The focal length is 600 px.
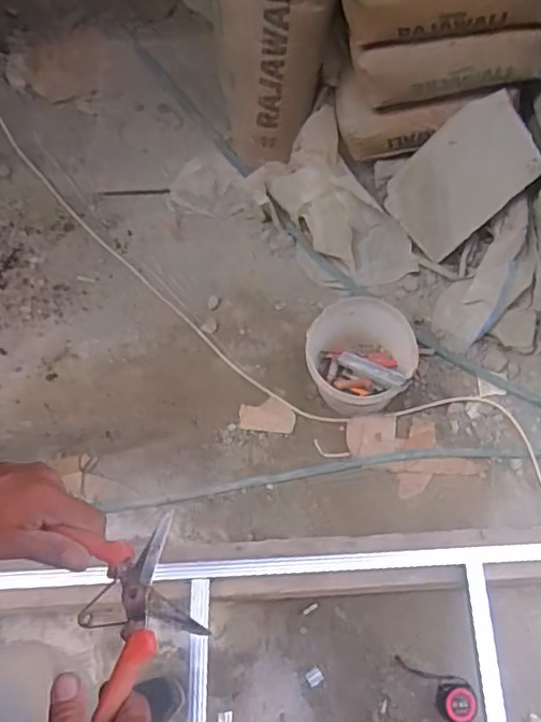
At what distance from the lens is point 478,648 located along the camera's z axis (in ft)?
3.211

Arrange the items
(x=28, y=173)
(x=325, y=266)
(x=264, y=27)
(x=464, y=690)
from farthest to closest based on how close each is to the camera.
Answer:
(x=28, y=173), (x=325, y=266), (x=264, y=27), (x=464, y=690)

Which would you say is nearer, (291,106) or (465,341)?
(465,341)

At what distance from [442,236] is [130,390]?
0.778 meters

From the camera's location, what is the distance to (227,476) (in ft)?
4.340

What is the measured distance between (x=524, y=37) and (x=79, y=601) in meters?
1.372

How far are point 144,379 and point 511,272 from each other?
32.60 inches

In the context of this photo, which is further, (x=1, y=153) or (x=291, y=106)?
(x=1, y=153)

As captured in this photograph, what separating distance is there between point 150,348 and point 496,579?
2.843 feet

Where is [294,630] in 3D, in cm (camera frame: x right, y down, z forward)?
(5.2, 54.3, 114.9)

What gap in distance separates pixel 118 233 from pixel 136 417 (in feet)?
1.606

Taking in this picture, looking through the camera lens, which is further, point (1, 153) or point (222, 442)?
point (1, 153)

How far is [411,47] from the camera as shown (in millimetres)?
1268

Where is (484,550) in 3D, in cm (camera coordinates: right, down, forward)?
(39.0, 34.7, 101.4)

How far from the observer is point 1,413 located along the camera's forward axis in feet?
4.288

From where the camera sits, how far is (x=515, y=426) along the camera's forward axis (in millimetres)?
1251

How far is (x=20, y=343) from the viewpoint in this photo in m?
1.391

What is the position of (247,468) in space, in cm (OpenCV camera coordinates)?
(-4.2, 24.5, 131.2)

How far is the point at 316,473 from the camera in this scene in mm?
1261

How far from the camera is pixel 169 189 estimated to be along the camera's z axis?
1.596 m

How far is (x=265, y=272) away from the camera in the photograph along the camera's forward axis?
4.826 ft

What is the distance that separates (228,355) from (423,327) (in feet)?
1.445

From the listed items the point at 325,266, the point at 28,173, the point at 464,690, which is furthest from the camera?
the point at 28,173
